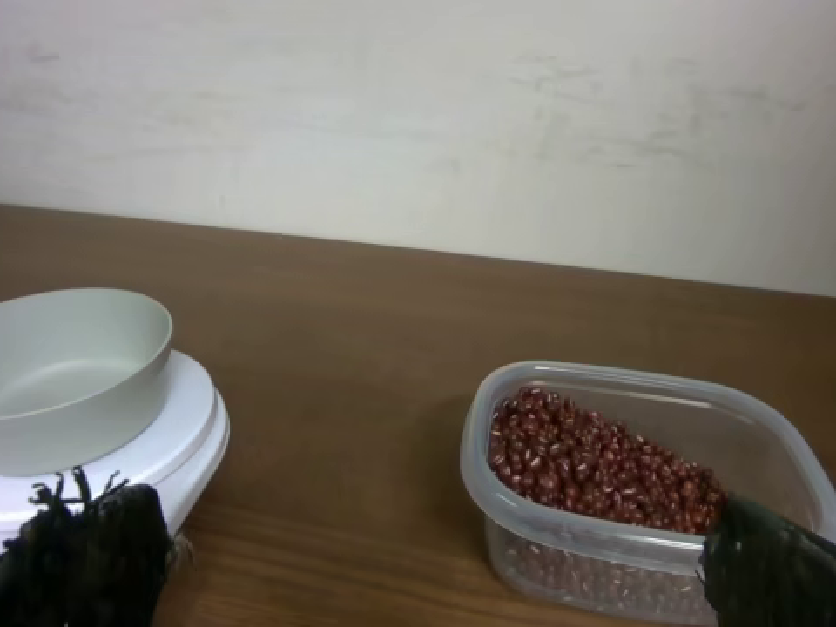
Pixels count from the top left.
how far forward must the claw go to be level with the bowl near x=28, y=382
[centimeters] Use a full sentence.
Only counting the approach direction, the bowl near x=28, y=382 is forward of the fingertip plane by 20.3 centimeters.
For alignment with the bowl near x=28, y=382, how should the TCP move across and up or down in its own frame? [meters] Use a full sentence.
Aligning the claw with the bowl near x=28, y=382 in the gripper frame takes 0.241 meters to the left and 0.099 meters down.
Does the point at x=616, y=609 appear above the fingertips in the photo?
No.
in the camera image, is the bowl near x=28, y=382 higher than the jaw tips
Yes.
